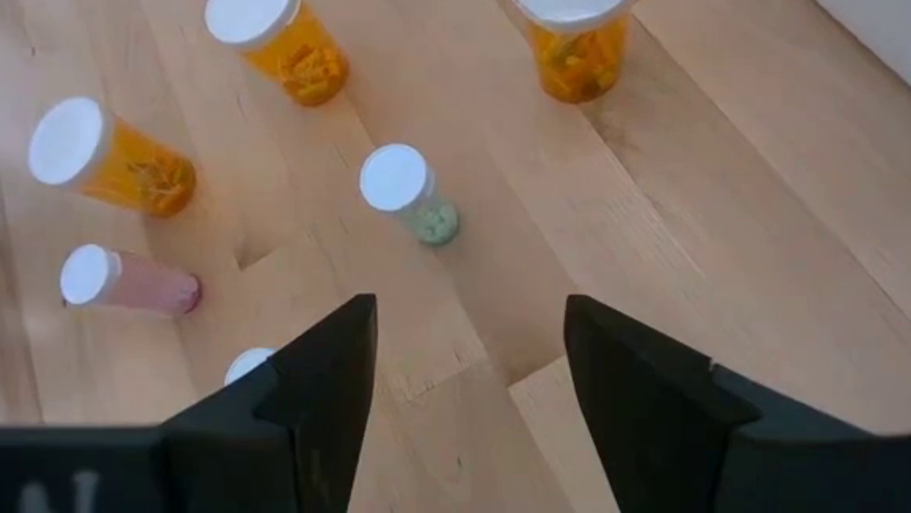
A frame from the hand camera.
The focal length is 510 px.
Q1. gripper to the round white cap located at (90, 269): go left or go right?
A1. left

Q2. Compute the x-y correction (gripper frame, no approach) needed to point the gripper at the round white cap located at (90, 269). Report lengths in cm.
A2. 15.4 centimeters to the left; 3.9 centimeters down

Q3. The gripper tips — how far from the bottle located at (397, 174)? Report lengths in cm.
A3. 8.9 centimeters

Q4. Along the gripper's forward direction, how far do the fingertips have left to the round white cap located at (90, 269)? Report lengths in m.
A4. 0.102 meters

